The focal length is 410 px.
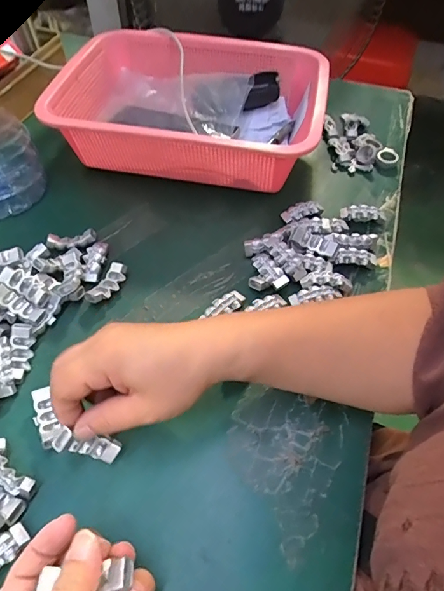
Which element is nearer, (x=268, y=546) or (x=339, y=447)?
(x=268, y=546)

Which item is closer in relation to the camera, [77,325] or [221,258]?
[77,325]

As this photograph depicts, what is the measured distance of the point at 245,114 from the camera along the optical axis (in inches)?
20.13

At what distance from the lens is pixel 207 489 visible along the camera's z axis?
288 millimetres

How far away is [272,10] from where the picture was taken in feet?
1.93

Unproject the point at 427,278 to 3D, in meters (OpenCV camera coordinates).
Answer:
(0.691, -0.057, 1.375)

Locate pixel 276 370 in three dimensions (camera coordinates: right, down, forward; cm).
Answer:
(3.7, 5.2, 28.2)

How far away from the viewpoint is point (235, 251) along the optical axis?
42.8 centimetres

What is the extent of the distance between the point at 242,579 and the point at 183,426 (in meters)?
0.11

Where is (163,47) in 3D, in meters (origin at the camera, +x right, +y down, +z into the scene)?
(-0.077, -0.326, 0.538)

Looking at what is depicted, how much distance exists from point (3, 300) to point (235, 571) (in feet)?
0.91

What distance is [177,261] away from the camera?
41.4 cm

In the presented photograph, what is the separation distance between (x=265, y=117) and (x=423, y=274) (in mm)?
1069

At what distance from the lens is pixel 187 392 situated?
25.8cm

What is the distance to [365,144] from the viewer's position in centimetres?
50.9

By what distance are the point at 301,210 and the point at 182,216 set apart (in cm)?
13.0

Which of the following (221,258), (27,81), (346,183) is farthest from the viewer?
(27,81)

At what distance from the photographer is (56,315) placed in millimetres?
370

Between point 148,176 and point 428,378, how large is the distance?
368 millimetres

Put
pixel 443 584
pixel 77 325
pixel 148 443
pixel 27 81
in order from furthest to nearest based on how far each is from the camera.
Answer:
pixel 27 81, pixel 77 325, pixel 148 443, pixel 443 584

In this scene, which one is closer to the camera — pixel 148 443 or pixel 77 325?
pixel 148 443

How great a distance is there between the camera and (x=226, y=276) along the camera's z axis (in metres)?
0.41

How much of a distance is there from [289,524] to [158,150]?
370 mm
